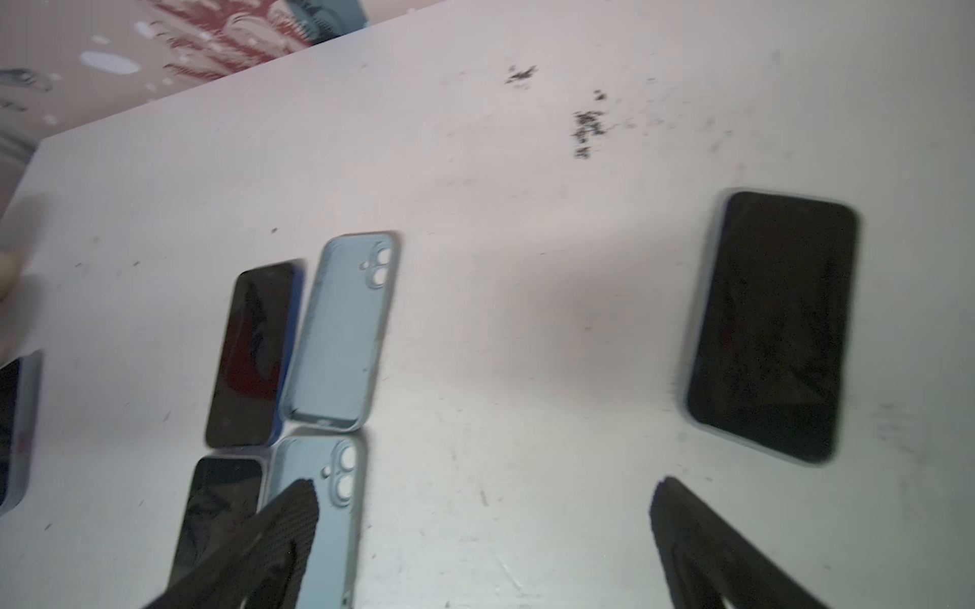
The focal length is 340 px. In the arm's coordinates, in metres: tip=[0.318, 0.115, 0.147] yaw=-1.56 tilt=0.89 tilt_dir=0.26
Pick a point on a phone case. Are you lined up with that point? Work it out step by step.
Phone case: at (330, 383)
Spot straight below the gripper: (545, 467)
Gap right in the picture: about -0.165 m
Gap up in the picture: about 0.056 m
Picture right, in the arm's axes = (cos(yaw), sin(yaw)) = (cos(-1.56), sin(-1.56)) = (0.011, -1.000)
Picture up, in the arm's axes = (-sin(yaw), cos(yaw)) = (1.000, 0.011)
Move = gap right * picture right + gap up * picture up = -0.165 * (0.011, -1.000) + 0.056 * (1.000, 0.011) = (0.054, 0.166) m
New position = tip + move = (0.318, 0.115) + (0.054, 0.166) = (0.372, 0.281) m
Distance to move = sqrt(0.054^2 + 0.166^2) = 0.175 m
Lined up (within 0.02 m)? 0.175 >= 0.02, so no
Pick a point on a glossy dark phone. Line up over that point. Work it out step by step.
Glossy dark phone: at (763, 390)
Spot straight below the gripper: (545, 467)
Gap right in the picture: about 0.124 m
Gap up in the picture: about 0.038 m
Picture right, in the arm's axes = (cos(yaw), sin(yaw)) = (cos(-1.56), sin(-1.56)) = (0.011, -1.000)
Picture up, in the arm's axes = (-sin(yaw), cos(yaw)) = (1.000, 0.011)
Move = gap right * picture right + gap up * picture up = 0.124 * (0.011, -1.000) + 0.038 * (1.000, 0.011) = (0.039, -0.124) m
New position = tip + move = (0.318, 0.115) + (0.039, -0.124) = (0.357, -0.009) m
Distance to move = sqrt(0.039^2 + (-0.124)^2) = 0.130 m
Lined up before moving (within 0.02 m)? 0.130 >= 0.02, so no
